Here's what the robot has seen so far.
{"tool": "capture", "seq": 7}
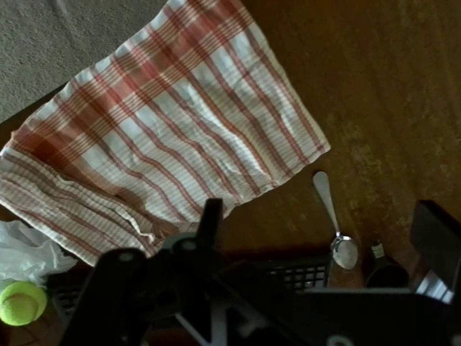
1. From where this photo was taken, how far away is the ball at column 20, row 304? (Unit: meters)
0.525m.
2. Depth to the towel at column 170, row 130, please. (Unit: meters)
0.447m.
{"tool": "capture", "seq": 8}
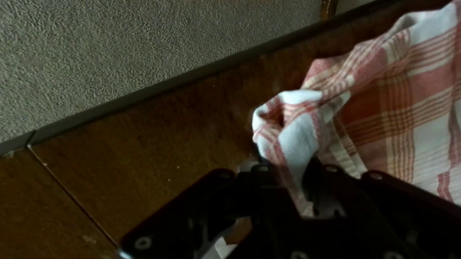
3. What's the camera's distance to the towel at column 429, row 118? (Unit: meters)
0.175m.
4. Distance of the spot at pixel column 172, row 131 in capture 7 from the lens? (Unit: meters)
0.447m.
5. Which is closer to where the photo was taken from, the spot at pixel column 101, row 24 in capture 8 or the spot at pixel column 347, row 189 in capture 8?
The spot at pixel column 347, row 189 in capture 8.
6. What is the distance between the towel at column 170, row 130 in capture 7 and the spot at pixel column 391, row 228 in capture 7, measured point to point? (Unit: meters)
0.410m.
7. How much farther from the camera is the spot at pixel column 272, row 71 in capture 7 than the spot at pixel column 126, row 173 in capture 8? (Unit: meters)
0.267m.
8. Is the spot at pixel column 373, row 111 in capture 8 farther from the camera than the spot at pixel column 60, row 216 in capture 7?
No.
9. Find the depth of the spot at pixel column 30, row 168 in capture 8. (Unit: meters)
0.136m.
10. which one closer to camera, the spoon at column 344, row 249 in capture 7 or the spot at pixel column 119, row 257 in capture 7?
The spot at pixel column 119, row 257 in capture 7.
